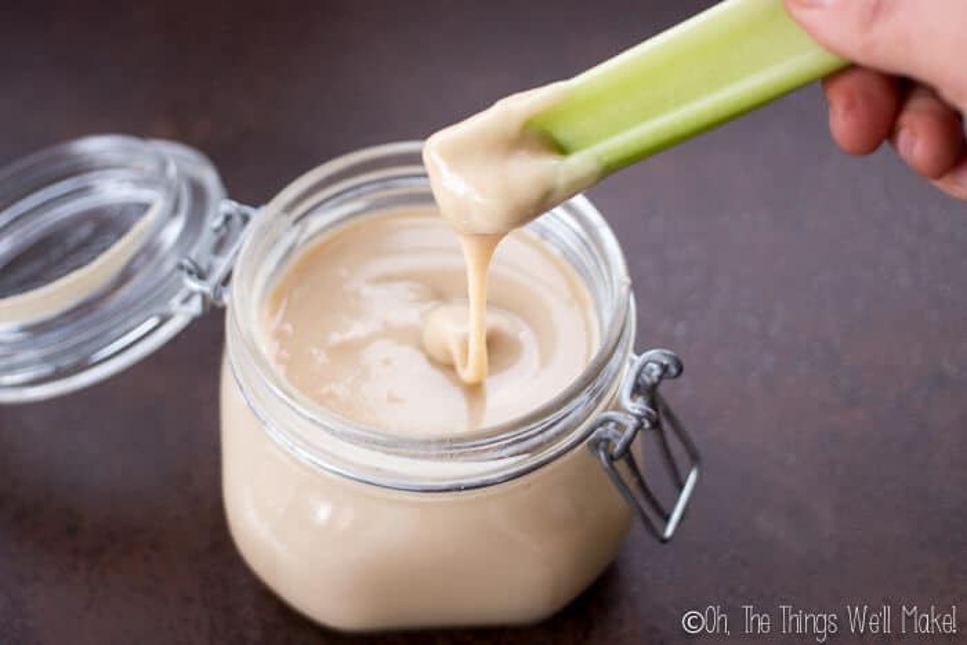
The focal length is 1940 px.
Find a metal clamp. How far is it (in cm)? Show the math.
Location: (627, 432)
Opposite edges: (638, 357), (655, 536)
Size in the image = sqrt((655 - 638)^2 + (536 - 357)^2) = 180 px
True size ≈ 4.4 cm
Distance from the camera = focal length * true size / size in the image = 1940 * 4.4 / 180 = 47.4 cm
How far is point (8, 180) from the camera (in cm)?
57.8
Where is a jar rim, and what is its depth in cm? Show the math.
Location: (409, 445)
Opposite edges: (232, 299), (616, 381)
Size in the image = sqrt((616 - 232)^2 + (381 - 299)^2) = 393 px
True size ≈ 9.3 cm
Distance from the camera = focal length * true size / size in the image = 1940 * 9.3 / 393 = 45.9 cm
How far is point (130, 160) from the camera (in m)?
0.568
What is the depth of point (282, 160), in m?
0.634
